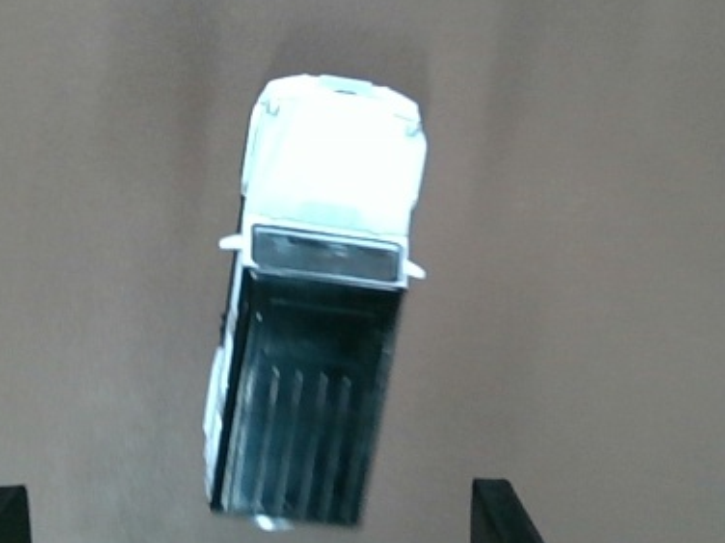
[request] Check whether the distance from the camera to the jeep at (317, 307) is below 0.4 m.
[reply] Yes.
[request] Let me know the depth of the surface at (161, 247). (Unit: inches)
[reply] About 9.1 in.
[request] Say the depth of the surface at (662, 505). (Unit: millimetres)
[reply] About 276 mm.
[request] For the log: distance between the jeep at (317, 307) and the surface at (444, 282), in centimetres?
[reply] About 6.0 cm.
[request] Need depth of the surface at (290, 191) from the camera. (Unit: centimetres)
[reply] About 20.4 cm.
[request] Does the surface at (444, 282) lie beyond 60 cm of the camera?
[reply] No.
